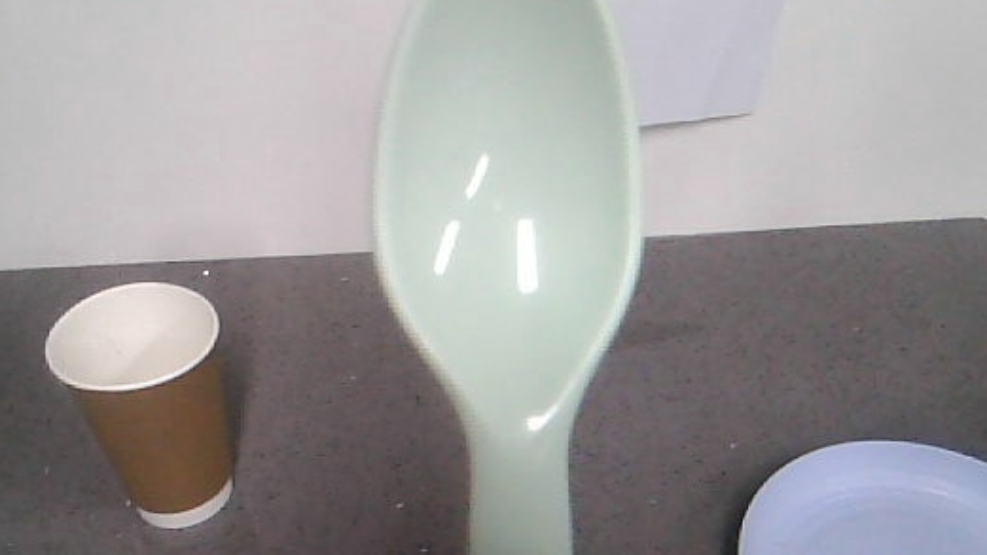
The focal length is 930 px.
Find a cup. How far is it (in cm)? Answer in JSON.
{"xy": [131, 349], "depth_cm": 53.5}
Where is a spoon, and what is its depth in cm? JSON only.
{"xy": [506, 182], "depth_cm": 14.2}
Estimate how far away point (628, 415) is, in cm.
65.2
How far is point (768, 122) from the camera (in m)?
0.755
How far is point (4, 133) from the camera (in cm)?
67.5
